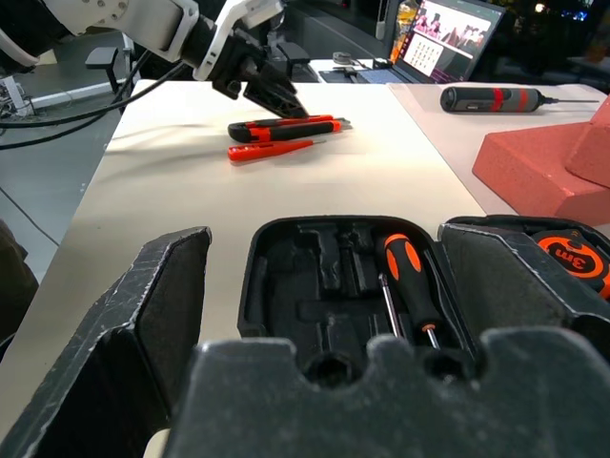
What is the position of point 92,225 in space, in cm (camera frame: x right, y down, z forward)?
(-17.6, -0.2, 31.7)

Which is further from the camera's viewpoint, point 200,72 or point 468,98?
point 468,98

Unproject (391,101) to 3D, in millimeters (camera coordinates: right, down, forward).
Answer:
(139, -194, 579)

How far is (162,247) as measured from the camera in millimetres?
76

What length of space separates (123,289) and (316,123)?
412 millimetres

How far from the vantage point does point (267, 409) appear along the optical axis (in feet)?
0.14

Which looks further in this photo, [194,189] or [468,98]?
[468,98]

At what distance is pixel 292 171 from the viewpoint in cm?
40.3

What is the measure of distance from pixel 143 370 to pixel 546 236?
0.31 meters

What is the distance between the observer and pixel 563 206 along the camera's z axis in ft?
1.02

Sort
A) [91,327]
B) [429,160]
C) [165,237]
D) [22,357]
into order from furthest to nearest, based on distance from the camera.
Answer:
[429,160], [22,357], [165,237], [91,327]

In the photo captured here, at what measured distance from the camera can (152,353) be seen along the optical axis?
6.1 centimetres

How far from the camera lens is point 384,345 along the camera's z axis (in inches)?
2.00

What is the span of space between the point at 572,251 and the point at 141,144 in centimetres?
42.1

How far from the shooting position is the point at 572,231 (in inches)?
11.51

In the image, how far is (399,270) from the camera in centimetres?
25.8

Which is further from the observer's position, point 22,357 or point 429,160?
point 429,160

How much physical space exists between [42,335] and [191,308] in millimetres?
216

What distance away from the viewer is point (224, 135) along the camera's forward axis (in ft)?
1.49

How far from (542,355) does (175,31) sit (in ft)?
1.28

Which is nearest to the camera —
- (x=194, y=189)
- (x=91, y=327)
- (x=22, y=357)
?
(x=91, y=327)

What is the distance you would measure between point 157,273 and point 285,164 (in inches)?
13.95

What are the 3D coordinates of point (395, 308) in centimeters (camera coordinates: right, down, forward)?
(6.2, 5.3, 24.7)
